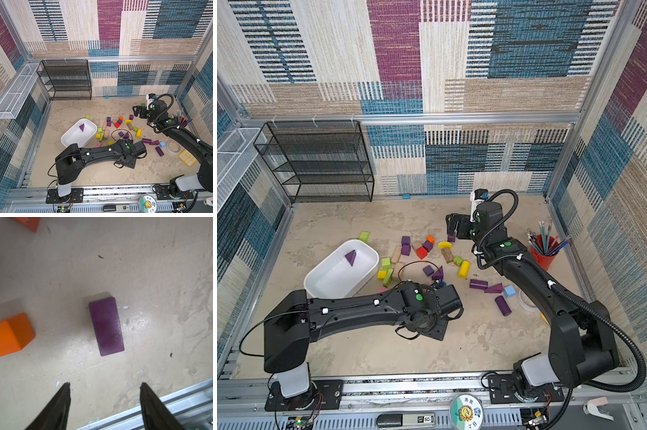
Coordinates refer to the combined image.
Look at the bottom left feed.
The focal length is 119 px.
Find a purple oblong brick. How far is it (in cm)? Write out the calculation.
Position in the image: (106, 325)
Edges: (100, 299), (114, 353)
Span in pixels = sqrt((114 - 100)^2 + (353 - 299)^2) = 56 px
Actual span ≈ 5.9 cm
Depth = focal length * actual span / span in pixels = 119 * 5.9 / 56 = 12.5 cm
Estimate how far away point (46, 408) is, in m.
0.068
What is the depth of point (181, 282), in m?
0.135
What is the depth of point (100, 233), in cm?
11.8
